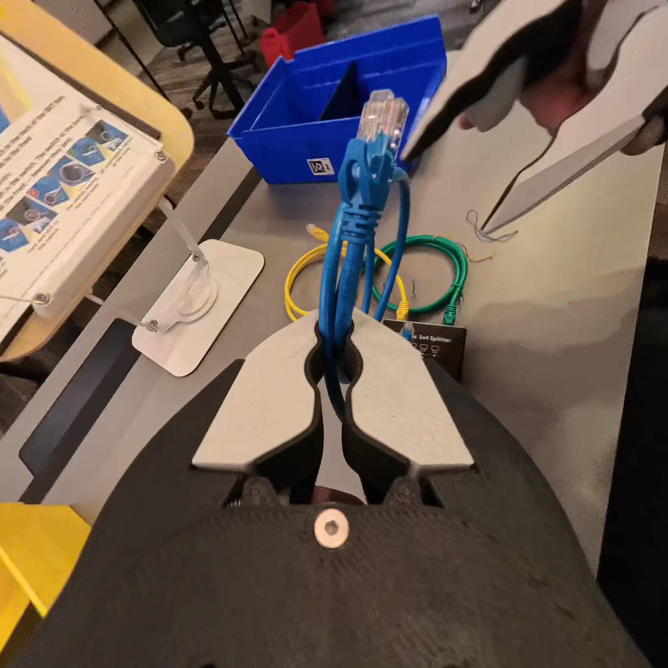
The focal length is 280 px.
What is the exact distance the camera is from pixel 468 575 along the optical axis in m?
0.04

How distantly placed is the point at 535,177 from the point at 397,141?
8.9 cm

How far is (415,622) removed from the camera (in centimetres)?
3.9

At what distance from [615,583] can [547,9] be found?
357 millimetres

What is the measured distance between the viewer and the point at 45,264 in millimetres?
271

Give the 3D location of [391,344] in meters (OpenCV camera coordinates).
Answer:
(0.021, 0.004, 0.101)

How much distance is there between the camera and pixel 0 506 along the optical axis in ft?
1.01

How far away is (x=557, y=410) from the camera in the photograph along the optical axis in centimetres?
24.8

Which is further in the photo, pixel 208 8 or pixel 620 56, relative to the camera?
pixel 208 8

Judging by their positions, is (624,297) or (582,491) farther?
(624,297)

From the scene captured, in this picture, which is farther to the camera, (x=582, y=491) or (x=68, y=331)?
(x=68, y=331)

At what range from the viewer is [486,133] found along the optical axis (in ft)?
1.34

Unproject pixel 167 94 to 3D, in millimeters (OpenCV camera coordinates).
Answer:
(-1818, -2624, 3066)

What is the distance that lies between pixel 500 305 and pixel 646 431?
0.509 feet

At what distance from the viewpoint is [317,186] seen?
19.07 inches

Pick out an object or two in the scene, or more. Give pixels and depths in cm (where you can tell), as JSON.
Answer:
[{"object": "table", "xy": [542, 361], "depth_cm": 26.8}, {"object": "looped blue cord", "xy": [356, 260]}]

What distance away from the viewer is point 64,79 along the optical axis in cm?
29.7

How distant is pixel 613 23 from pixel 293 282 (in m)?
0.34
